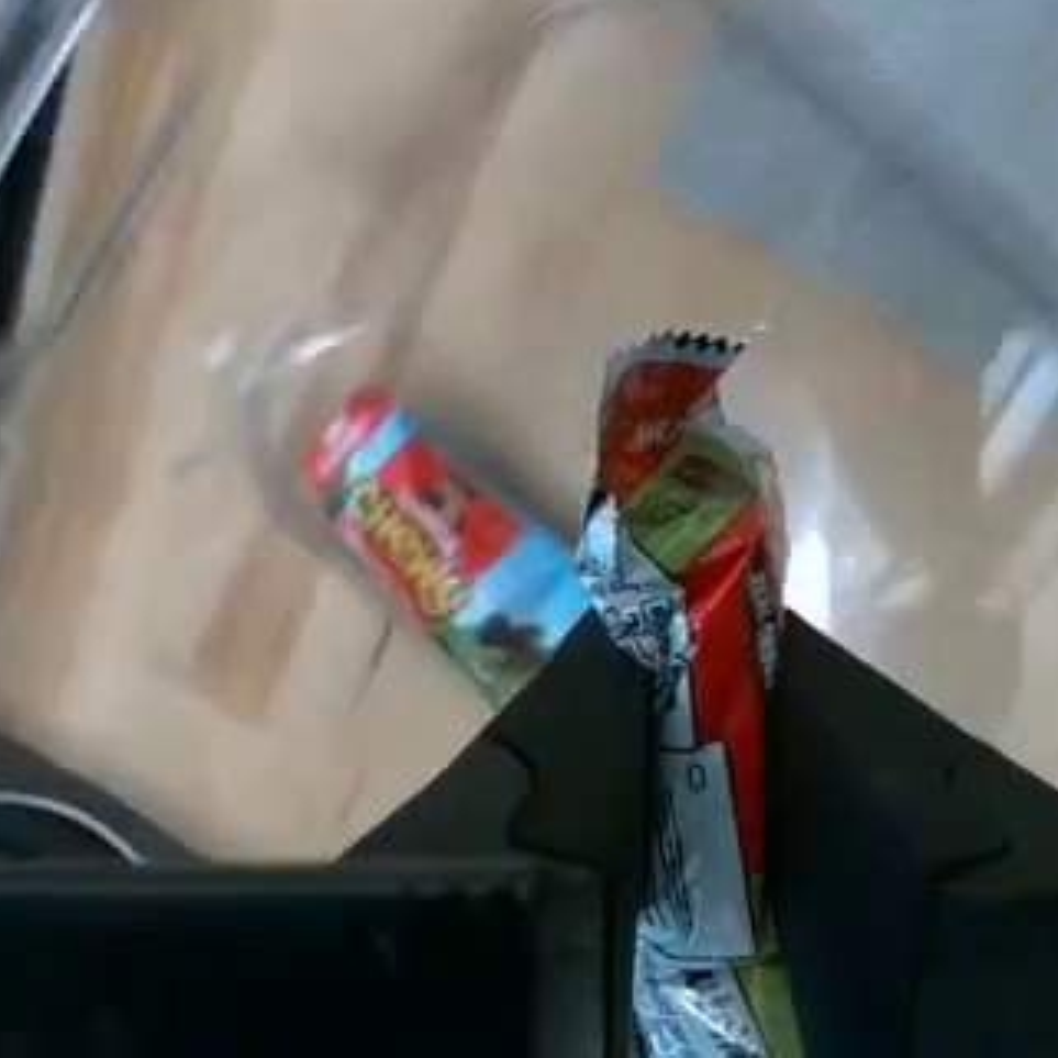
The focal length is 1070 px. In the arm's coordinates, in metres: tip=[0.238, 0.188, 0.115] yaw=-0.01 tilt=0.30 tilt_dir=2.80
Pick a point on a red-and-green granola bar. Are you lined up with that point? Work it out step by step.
Red-and-green granola bar: pixel (690, 578)
Going straight down, the gripper lands at: (712, 661)
Error right in the image ≈ 0.003 m
Error up in the image ≈ 0.017 m
Image right, in the arm's axes = (cos(yaw), sin(yaw)) = (cos(-0.01), sin(-0.01)) = (1.000, -0.010)
Image up, in the arm's axes = (-sin(yaw), cos(yaw)) = (0.010, 1.000)
Move = error right · image right + error up · image up = 0.003 · (1.000, -0.010) + 0.017 · (0.010, 1.000) = (0.003, 0.017) m
New position = tip + move = (0.238, 0.188) + (0.003, 0.017) = (0.241, 0.205) m
Distance to move = √(0.003² + 0.017²) = 0.017 m
Lined up (within 0.02 m)? 0.017 < 0.02, so yes
